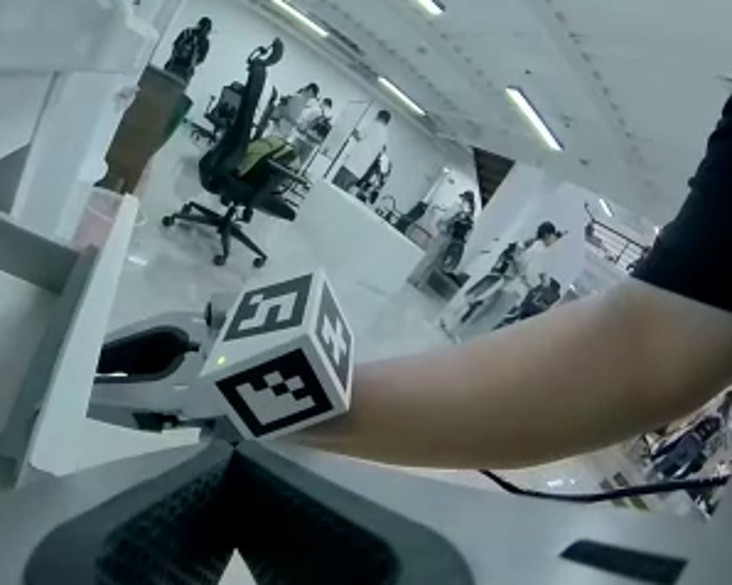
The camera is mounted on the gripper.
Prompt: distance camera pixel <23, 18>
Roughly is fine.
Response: 7 centimeters

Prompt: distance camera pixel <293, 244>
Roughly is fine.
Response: 333 centimeters

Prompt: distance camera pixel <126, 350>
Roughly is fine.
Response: 26 centimeters

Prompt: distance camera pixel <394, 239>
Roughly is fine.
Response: 383 centimeters

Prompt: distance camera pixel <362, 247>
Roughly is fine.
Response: 378 centimeters

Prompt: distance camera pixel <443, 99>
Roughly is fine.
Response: 588 centimeters

